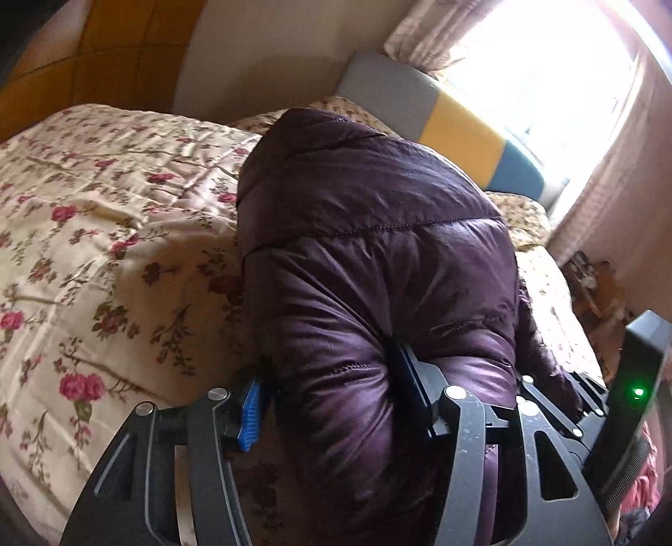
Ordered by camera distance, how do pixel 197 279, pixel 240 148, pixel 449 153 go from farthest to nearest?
pixel 449 153 → pixel 240 148 → pixel 197 279

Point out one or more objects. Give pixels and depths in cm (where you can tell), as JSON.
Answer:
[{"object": "purple quilted jacket", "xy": [369, 260], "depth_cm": 10.2}, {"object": "green light", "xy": [638, 392]}, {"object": "flowered bedspread", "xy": [96, 235]}]

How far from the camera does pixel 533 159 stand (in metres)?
0.937

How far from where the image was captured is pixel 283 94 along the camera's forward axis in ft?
3.416

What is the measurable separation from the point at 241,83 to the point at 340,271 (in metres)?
1.474

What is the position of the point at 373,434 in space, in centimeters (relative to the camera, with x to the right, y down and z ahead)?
(1.2, 5.2, 7.8)

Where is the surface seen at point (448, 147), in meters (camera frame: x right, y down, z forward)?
(0.447, -0.539, 0.873)

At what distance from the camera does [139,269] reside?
0.453 ft

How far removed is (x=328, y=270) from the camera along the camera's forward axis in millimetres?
97

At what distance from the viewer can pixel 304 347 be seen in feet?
0.287

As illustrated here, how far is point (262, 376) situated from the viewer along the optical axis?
0.089 metres

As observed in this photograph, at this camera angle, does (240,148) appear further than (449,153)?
No

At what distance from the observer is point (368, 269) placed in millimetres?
102

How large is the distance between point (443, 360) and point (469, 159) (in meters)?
1.086

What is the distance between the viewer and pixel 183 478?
3.02 inches

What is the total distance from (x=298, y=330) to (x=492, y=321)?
95 mm

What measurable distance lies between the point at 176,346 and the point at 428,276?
0.439 feet

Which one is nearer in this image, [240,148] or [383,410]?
[383,410]
